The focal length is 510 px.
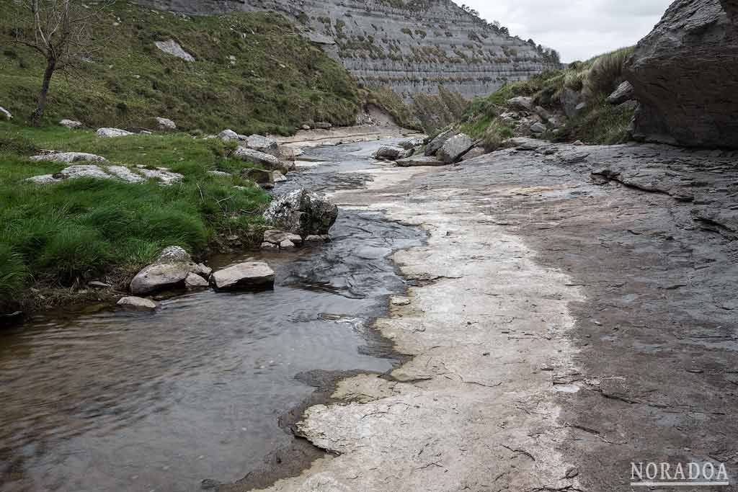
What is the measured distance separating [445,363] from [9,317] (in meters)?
4.99

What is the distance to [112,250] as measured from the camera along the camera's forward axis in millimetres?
7617

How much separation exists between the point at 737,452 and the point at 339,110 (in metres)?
51.3

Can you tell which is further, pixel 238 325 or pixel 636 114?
pixel 636 114

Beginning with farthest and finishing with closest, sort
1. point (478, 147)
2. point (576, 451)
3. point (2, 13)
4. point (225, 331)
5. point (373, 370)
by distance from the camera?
1. point (2, 13)
2. point (478, 147)
3. point (225, 331)
4. point (373, 370)
5. point (576, 451)

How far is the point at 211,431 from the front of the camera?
151 inches

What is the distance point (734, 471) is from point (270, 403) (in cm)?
320

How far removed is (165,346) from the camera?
5367 millimetres

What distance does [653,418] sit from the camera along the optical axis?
3592 mm

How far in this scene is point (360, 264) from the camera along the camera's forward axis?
27.9 ft

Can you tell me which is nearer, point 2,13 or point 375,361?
point 375,361

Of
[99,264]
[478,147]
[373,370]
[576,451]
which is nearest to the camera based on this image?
[576,451]

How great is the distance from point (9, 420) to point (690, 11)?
1226cm

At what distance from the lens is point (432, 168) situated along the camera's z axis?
21.4 meters

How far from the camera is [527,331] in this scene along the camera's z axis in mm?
5242

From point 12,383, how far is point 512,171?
14.5 metres

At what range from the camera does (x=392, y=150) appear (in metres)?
27.8

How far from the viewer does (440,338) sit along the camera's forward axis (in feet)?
17.1

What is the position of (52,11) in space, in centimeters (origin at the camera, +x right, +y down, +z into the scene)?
(-1291, -957, 2094)

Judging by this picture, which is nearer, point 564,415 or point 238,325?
point 564,415

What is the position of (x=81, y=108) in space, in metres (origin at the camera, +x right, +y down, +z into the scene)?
(-14.20, -6.79, 25.28)

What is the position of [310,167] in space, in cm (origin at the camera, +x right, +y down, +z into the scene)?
(-261, -353, 2305)

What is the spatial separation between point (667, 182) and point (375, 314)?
298 inches
